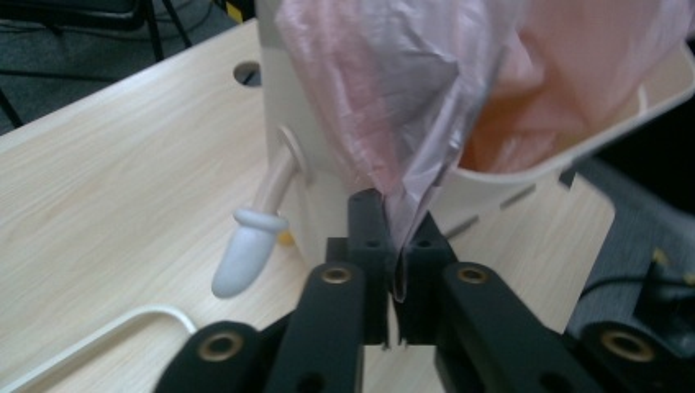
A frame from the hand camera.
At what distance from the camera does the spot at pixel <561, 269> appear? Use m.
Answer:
I'd say 0.458 m.
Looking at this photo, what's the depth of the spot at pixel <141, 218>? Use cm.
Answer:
37.0 cm.
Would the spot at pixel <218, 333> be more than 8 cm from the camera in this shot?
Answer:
no
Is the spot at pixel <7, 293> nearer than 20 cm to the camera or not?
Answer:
no
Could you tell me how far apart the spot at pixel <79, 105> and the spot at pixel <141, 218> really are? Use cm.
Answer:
Roughly 16.9 cm.
